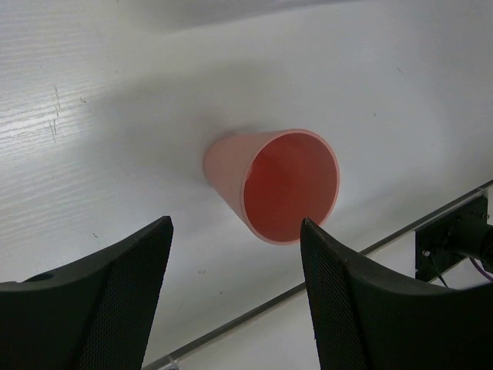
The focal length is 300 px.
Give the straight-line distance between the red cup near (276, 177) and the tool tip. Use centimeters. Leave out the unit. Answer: 16.0
